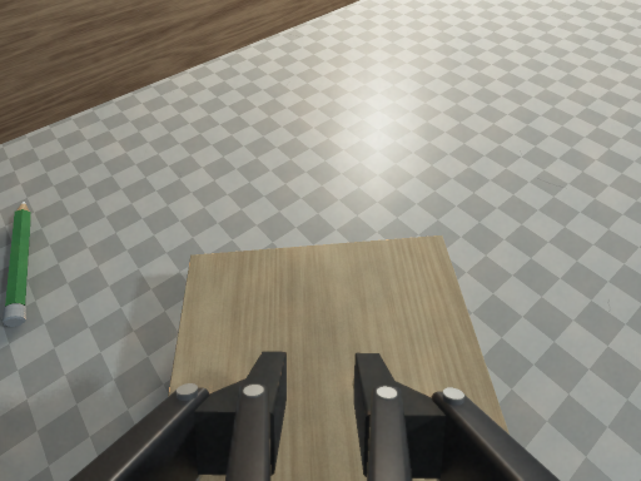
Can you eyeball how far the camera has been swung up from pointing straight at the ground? 37°.
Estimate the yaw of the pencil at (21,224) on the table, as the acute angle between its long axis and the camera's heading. 20°.
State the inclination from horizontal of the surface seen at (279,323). 0°.
